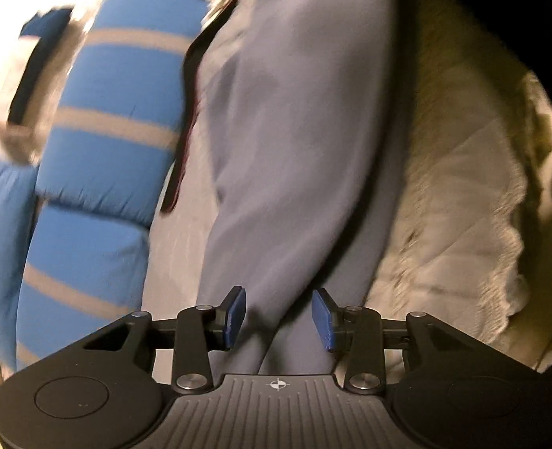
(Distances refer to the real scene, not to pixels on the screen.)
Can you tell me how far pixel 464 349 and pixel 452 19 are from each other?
0.22 m

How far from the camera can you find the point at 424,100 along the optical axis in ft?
0.51

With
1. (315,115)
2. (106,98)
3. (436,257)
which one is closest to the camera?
(436,257)

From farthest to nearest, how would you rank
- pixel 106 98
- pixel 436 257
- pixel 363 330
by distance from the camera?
pixel 106 98 → pixel 436 257 → pixel 363 330

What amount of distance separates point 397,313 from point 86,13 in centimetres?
96.7

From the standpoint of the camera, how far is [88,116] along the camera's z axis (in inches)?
20.09

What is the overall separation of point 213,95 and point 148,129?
353 mm

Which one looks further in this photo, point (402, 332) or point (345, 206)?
point (345, 206)

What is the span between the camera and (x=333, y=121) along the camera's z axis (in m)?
0.18

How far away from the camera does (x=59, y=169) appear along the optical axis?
1.674 ft

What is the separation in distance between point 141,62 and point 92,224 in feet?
1.22

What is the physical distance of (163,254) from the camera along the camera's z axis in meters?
0.49

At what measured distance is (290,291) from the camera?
0.17 meters

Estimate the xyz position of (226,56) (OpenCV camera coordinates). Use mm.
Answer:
(-86, -291, 445)

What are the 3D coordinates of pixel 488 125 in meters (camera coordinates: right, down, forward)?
(0.136, -0.064, 0.143)

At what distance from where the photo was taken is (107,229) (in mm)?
561

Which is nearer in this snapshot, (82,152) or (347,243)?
(347,243)

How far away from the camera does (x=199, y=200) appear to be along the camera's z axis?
0.42m

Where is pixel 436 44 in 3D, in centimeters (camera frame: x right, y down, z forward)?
(11.1, -12.4, 15.1)

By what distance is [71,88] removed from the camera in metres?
0.50

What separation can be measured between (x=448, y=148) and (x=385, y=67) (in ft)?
0.21

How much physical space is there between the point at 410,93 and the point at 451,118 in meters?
0.03
